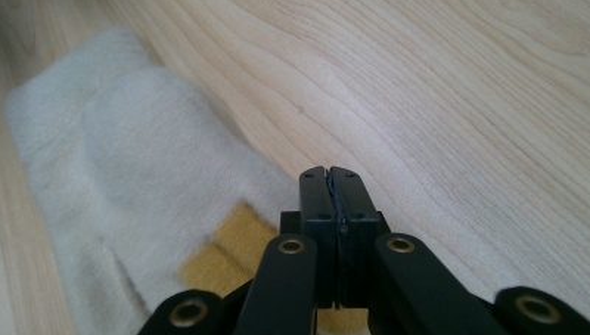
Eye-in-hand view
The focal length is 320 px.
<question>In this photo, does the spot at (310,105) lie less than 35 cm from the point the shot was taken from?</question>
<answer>yes</answer>
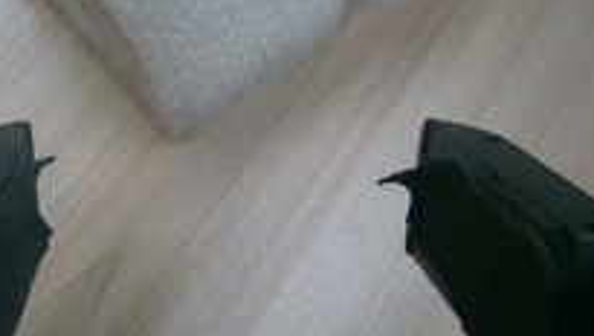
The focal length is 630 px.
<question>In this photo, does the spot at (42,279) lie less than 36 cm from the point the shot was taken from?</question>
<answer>yes</answer>
